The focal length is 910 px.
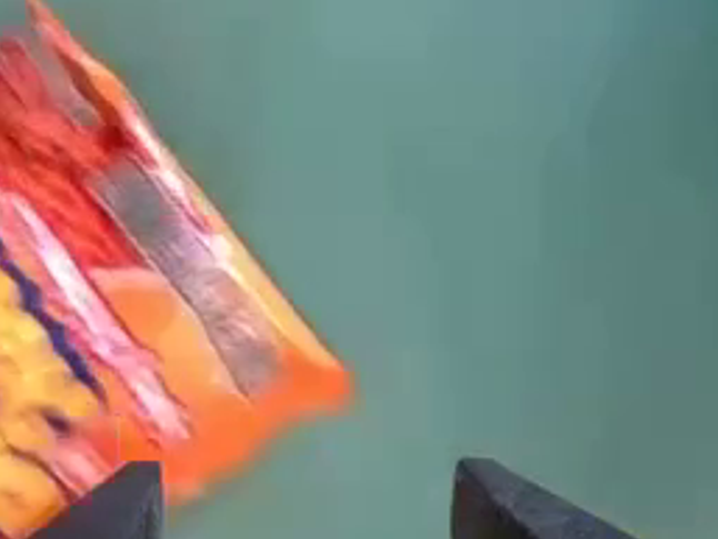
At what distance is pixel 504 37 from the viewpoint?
0.830 ft

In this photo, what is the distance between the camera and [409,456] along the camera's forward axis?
0.234 m

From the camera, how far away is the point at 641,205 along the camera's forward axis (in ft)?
0.787

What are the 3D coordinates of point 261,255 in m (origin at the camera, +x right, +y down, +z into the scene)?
(-0.027, -0.004, 0.250)

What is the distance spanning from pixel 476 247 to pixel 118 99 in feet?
0.325

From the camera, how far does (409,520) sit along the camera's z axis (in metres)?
0.231

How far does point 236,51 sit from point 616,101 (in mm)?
101

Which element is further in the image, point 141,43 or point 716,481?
point 141,43

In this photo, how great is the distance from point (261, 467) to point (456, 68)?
117mm

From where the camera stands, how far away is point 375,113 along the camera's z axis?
0.831 ft

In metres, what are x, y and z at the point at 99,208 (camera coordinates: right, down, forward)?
(-0.065, -0.015, 0.225)

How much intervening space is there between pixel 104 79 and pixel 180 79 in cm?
2.8

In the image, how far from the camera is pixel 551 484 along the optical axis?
229 millimetres

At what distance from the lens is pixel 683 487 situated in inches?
8.86

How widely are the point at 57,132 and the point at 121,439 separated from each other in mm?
82

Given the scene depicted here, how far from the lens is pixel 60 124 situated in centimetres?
23.4

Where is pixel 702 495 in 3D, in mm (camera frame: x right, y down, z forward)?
(80, 54, 224)

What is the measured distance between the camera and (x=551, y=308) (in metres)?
0.237

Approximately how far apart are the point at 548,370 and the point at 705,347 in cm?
3.6
